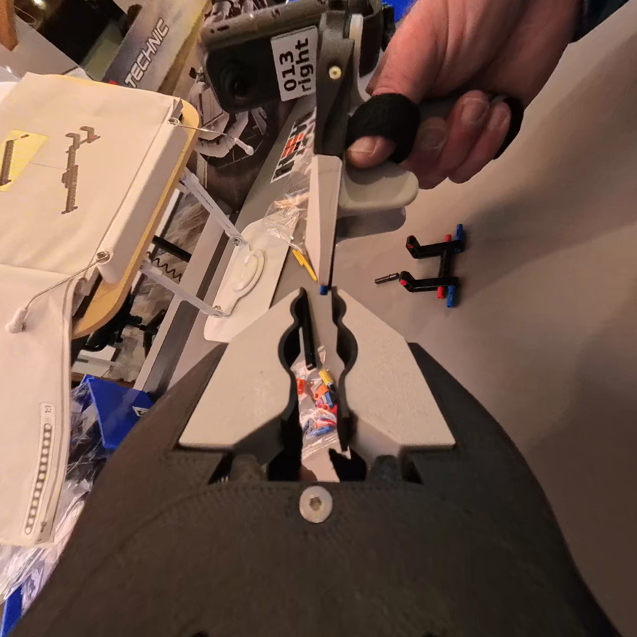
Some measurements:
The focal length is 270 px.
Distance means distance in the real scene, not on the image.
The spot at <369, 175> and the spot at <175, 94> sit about 50.8 centimeters from each other.
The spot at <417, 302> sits 22.2 centimeters from the camera.
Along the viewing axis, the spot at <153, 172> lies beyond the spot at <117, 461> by 22.4 centimeters.
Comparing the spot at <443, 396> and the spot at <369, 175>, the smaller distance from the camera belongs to the spot at <443, 396>.
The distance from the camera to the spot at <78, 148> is 29.7 centimeters.
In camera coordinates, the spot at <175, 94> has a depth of 45.2 centimeters.
